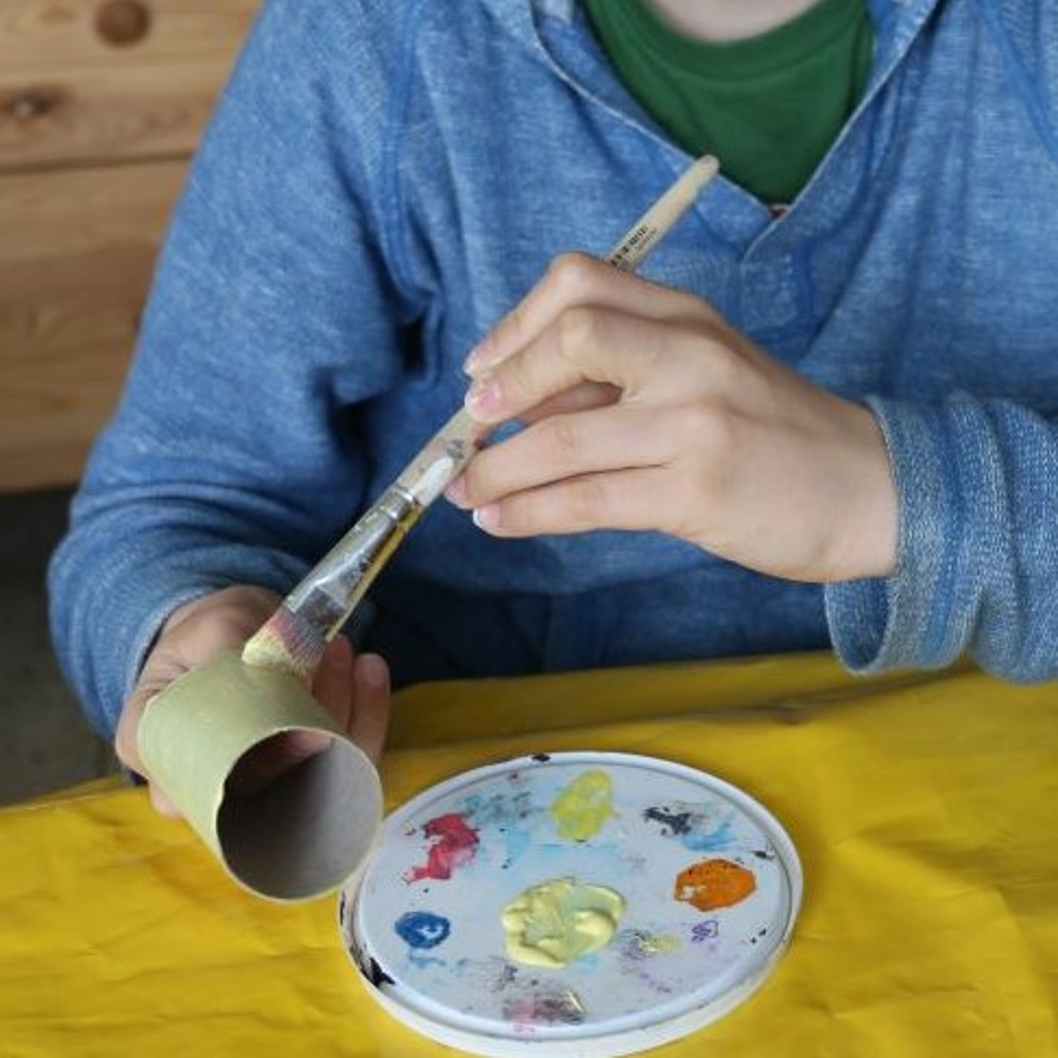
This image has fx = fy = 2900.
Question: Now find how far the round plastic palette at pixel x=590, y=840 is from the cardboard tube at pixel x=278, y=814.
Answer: 0.087 m

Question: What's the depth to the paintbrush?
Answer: 0.803 m

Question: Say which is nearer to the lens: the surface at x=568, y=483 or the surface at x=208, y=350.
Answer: the surface at x=568, y=483

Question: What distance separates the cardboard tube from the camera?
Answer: 0.793 m

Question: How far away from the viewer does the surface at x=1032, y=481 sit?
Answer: 0.836 m

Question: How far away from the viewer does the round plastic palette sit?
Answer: 0.805 m

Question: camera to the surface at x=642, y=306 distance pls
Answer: 0.794 m

